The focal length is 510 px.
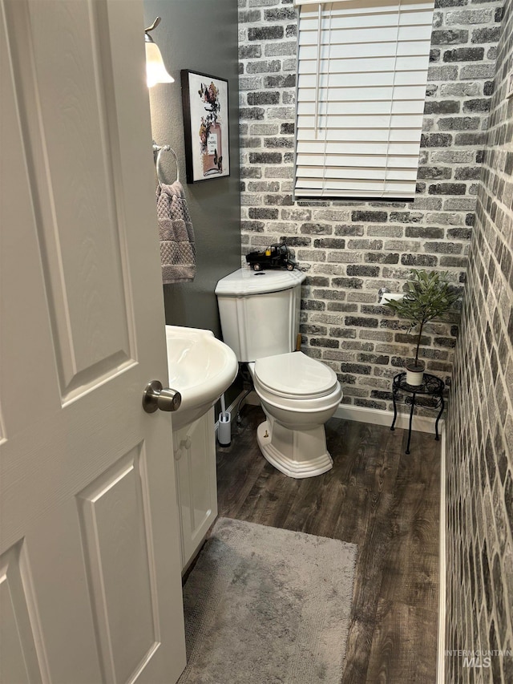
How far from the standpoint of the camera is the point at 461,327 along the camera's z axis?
8.09ft

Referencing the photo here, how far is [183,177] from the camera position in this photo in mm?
2213

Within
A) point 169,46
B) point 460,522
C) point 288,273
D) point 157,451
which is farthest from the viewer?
point 288,273

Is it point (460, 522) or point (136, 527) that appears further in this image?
point (460, 522)

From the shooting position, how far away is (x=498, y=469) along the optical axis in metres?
0.97

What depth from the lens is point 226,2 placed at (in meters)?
2.44

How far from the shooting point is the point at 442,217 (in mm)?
2592

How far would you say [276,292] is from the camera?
106 inches

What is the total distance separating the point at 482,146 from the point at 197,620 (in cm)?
239

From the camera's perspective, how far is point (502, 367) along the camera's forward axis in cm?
105

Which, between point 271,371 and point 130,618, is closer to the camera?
point 130,618

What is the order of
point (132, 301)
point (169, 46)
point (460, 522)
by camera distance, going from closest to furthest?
point (132, 301) < point (460, 522) < point (169, 46)

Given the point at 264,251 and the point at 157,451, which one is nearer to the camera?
the point at 157,451

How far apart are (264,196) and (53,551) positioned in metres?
2.35

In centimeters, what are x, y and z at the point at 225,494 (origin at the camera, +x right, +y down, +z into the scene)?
(-15, 72, 238)

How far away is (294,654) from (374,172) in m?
2.21

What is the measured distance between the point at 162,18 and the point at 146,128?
3.89ft

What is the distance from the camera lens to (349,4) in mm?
2445

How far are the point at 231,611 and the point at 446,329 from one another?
5.90 feet

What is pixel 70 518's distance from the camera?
0.92m

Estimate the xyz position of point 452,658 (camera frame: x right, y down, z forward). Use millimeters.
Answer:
(517, 834, 1332)

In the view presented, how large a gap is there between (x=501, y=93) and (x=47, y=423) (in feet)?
6.49

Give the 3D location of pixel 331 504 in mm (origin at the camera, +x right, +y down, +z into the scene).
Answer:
(344, 746, 2318)
